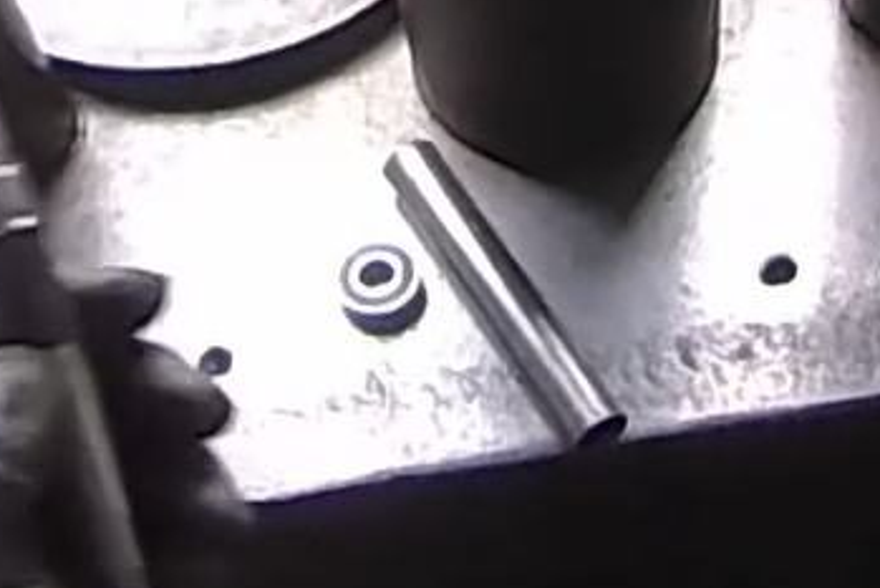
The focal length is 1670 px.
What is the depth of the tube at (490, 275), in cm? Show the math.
Opposite edges: (397, 145), (604, 442)
Actual size ~ 14.1 cm
Size in pixels = sqrt((604 - 397)**2 + (442 - 145)**2) = 362 px
Distance from the camera = focal length * actual size / size in pixels = 1670 * 14.1 / 362 = 65.0 cm
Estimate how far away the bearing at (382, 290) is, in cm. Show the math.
Opposite edges: (382, 242), (382, 338)
Actual size ~ 3.8 cm
Size in pixels = 338 - 242 = 96 px
Distance from the camera = focal length * actual size / size in pixels = 1670 * 3.8 / 96 = 66.1 cm
